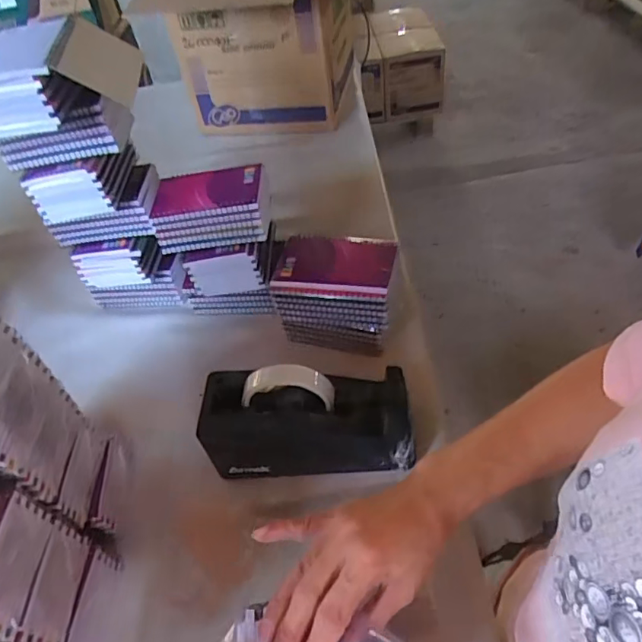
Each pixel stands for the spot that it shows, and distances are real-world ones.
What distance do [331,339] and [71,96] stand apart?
1.230 feet

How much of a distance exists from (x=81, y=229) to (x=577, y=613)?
0.623 m

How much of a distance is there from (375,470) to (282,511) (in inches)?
3.95

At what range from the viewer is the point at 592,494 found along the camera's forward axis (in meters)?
0.251

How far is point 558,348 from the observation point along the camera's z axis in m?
1.567

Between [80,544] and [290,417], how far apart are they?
208 mm

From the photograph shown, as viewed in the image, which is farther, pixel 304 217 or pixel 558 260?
pixel 558 260

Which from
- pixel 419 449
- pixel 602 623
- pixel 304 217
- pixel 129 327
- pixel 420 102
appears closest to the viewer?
pixel 602 623

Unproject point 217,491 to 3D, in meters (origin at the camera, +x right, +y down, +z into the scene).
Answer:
(-0.106, 0.174, 0.529)

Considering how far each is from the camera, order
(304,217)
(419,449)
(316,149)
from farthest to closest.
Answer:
1. (419,449)
2. (316,149)
3. (304,217)

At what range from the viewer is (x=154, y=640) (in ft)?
1.519

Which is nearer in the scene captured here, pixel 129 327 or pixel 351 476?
pixel 351 476

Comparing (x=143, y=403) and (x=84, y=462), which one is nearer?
(x=84, y=462)

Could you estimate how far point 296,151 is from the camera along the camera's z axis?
1.006m

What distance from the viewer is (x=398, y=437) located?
491 mm

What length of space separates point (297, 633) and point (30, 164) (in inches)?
21.47

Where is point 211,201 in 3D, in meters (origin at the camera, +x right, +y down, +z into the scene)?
(-0.124, -0.136, 0.589)

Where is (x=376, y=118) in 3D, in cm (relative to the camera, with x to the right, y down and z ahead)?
(24.1, -87.3, 224.2)

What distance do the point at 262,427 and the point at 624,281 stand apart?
5.182ft

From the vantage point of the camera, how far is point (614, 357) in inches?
14.45

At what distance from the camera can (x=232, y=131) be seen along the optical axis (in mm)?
1013

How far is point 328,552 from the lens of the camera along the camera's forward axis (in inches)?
12.81

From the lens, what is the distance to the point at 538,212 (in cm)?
196.5
